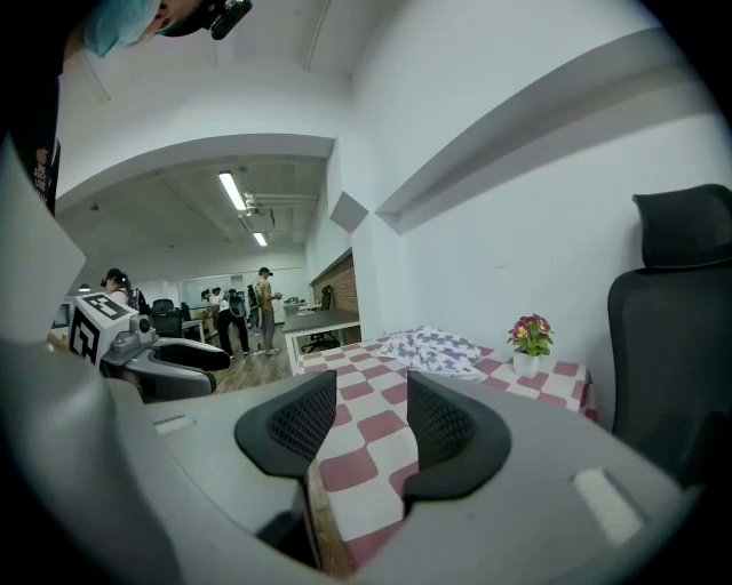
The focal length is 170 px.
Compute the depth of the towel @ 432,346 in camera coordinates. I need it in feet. 1.7 ft
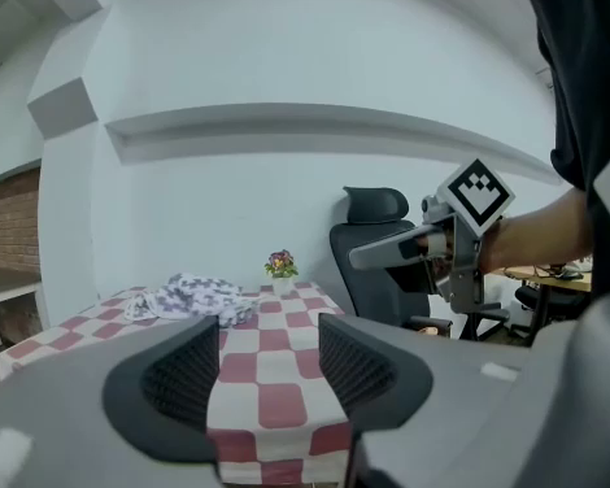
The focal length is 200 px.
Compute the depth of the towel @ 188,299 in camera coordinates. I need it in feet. 1.6 ft
